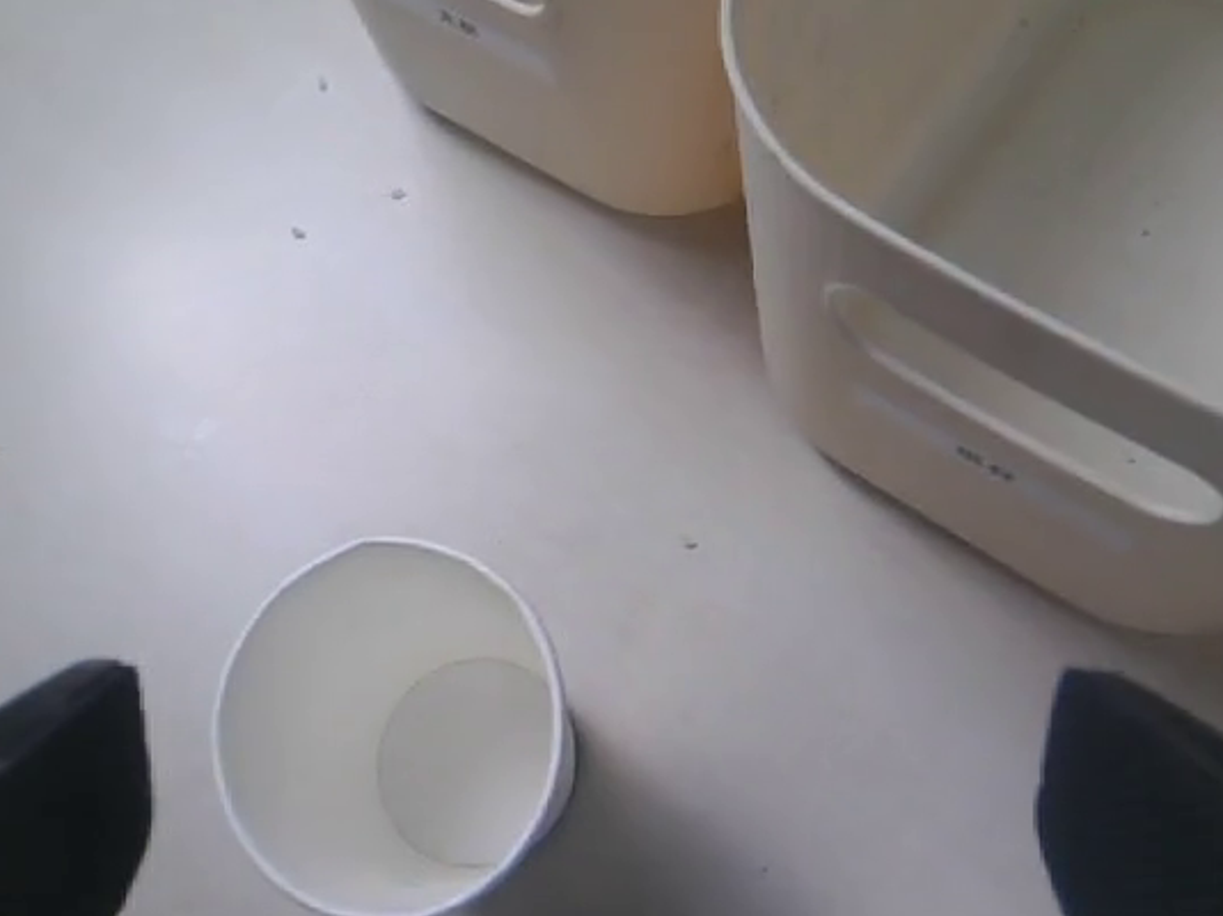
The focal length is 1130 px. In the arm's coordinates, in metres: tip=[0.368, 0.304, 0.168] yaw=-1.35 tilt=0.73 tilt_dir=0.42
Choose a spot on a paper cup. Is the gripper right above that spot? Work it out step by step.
Paper cup: at (395, 752)
Where the gripper would land: (714, 812)
Offset right in the picture ≈ -0.086 m
Offset up in the picture ≈ 0.014 m
Picture right, in the arm's axes = (cos(yaw), sin(yaw)) = (cos(-1.35), sin(-1.35)) = (0.219, -0.976)
Picture up, in the arm's axes = (-sin(yaw), cos(yaw)) = (0.976, 0.219)
Move = offset right × picture right + offset up × picture up = -0.086 × (0.219, -0.976) + 0.014 × (0.976, 0.219) = (-0.005, 0.087) m
Goal = tip + move = (0.368, 0.304) + (-0.005, 0.087) = (0.363, 0.391) m
Length of the move = √((-0.005)² + 0.087²) = 0.087 m
Lined up (within 0.02 m)? 0.087 ≥ 0.02, so no
